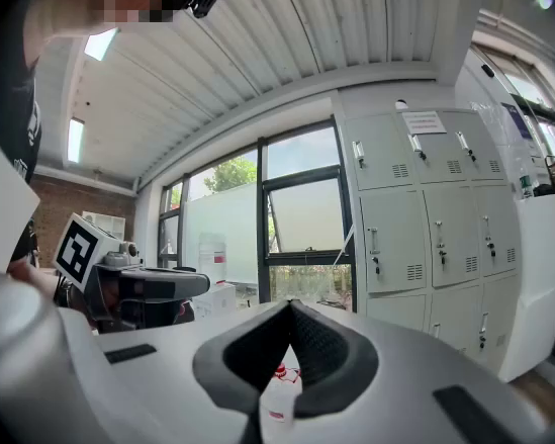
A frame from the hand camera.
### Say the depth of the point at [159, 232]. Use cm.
274.2 cm

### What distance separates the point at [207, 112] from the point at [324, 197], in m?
1.854 m

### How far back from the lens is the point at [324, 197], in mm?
1501 mm

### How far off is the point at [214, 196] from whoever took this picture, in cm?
216.0 cm

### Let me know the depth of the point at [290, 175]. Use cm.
158.2 cm

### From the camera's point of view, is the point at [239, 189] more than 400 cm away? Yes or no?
no

